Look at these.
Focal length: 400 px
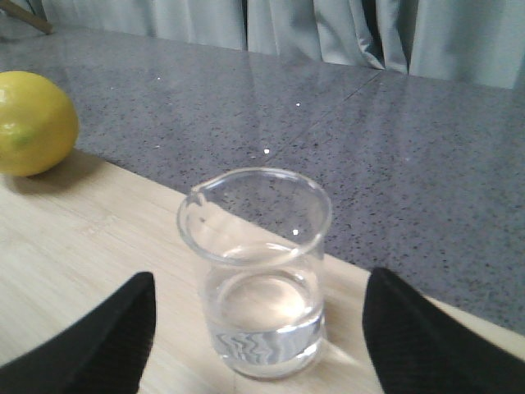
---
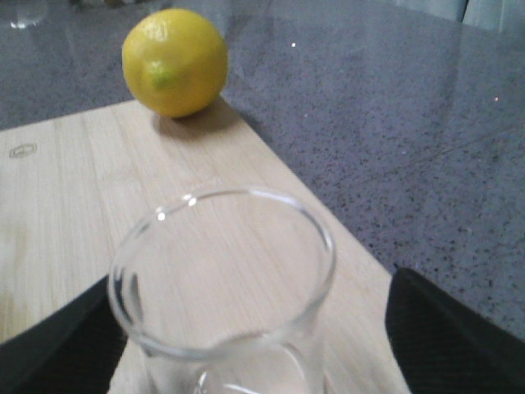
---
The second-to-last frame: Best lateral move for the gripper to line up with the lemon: left.
